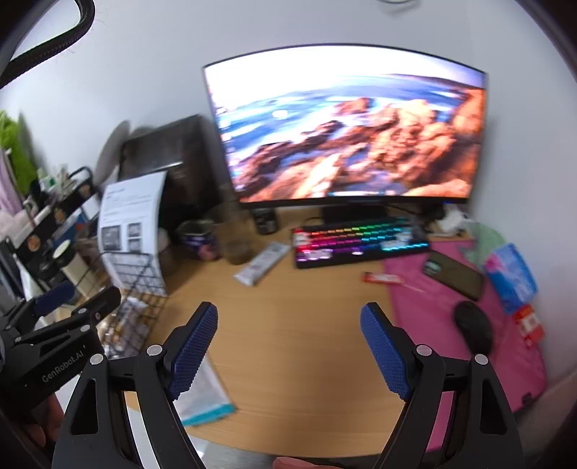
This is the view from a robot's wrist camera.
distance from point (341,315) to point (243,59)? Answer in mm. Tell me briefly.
483 mm
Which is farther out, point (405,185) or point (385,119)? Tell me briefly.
Point (405,185) is further away.
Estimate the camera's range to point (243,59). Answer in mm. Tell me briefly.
The camera is 293 mm from point (243,59).
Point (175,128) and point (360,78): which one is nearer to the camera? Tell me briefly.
I'd say point (360,78).
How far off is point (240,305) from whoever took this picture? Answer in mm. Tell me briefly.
It's 406 mm away.
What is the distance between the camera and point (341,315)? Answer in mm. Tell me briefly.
Looks like 364 mm.
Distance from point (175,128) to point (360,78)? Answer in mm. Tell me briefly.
Roughly 434 mm.
